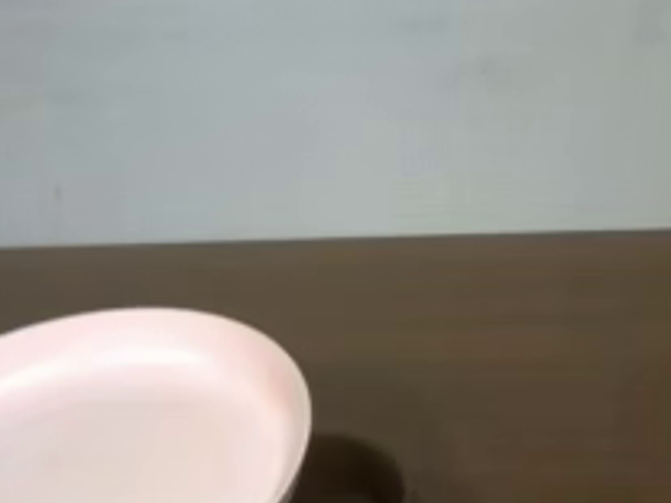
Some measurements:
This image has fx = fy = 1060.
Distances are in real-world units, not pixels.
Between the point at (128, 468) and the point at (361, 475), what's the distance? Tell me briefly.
About 0.094 meters apart.
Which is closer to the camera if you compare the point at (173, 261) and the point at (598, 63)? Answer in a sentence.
That would be the point at (598, 63).
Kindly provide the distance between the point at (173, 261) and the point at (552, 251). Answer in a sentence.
It comes to 0.223 meters.
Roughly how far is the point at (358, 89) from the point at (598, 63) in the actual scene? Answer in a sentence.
I'd say 0.136 meters.
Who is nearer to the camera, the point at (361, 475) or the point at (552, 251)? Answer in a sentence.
The point at (361, 475) is in front.
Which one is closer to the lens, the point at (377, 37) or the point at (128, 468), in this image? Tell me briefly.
The point at (128, 468), by the look of it.
